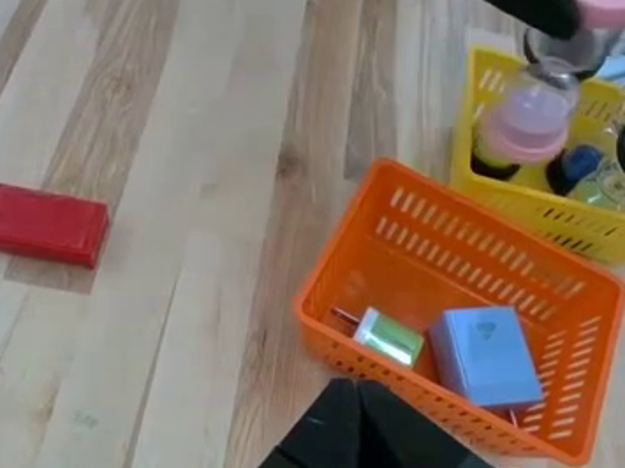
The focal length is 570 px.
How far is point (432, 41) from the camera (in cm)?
45.5
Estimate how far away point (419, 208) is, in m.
0.329
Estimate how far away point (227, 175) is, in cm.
36.2
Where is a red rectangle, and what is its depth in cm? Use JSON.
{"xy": [37, 224], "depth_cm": 30.5}
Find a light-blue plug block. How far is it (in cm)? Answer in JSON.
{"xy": [486, 370], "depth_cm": 30.0}
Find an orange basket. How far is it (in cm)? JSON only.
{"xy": [425, 257], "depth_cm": 35.3}
